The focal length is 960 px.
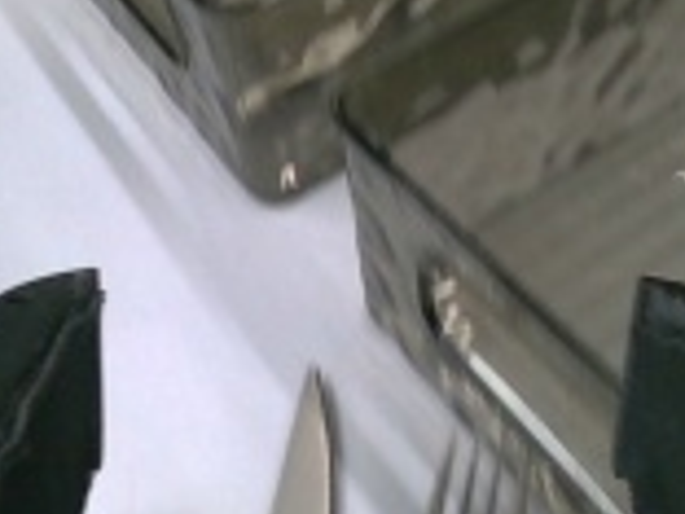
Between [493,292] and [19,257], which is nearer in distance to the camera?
[493,292]

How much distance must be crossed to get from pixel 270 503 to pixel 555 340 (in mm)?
98

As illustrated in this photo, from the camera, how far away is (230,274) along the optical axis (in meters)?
0.272

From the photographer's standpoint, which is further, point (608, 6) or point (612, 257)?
point (612, 257)

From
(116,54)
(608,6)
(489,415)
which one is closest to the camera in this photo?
(489,415)

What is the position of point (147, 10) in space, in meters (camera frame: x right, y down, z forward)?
(-0.059, -0.074, 0.286)

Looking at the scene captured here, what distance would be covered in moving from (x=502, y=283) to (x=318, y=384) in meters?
0.087

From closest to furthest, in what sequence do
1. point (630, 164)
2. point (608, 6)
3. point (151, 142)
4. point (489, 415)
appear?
point (489, 415), point (608, 6), point (630, 164), point (151, 142)

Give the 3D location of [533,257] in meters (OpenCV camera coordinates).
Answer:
(0.052, 0.000, 0.266)

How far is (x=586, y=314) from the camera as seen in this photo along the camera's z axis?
253 mm

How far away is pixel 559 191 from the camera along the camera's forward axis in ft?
0.912

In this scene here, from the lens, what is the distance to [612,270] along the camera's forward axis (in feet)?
0.855

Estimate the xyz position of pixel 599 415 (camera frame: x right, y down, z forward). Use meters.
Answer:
(0.044, 0.027, 0.168)

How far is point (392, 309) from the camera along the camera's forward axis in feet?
0.779

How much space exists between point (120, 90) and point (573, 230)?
0.515 feet

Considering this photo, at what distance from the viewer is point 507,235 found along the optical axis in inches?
10.65

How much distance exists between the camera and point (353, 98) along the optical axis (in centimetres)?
20.3

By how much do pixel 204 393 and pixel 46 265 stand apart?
0.227 ft

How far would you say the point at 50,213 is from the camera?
29.4 centimetres

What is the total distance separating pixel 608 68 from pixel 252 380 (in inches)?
4.94

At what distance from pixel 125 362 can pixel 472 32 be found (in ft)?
0.414

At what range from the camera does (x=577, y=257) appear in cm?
26.4

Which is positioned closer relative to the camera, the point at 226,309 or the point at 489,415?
the point at 489,415
